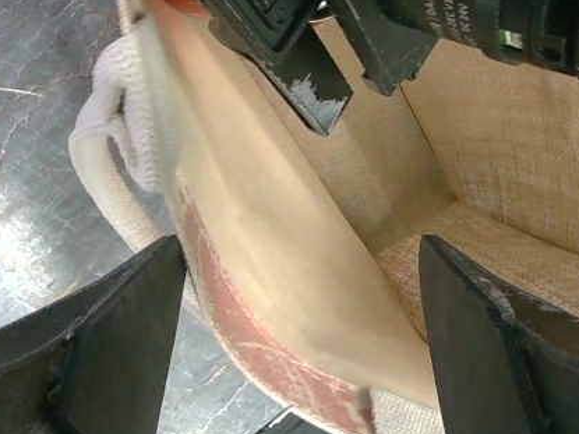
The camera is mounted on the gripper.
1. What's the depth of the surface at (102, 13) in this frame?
31.9 centimeters or so.
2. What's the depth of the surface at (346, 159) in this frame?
40.3 centimeters or so.
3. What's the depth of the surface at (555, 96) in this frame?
28.9 centimeters or so.
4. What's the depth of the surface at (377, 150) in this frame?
41.0 centimeters or so.
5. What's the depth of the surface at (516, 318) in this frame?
8.9 centimeters or so.
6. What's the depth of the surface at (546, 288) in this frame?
31.7 centimeters or so.
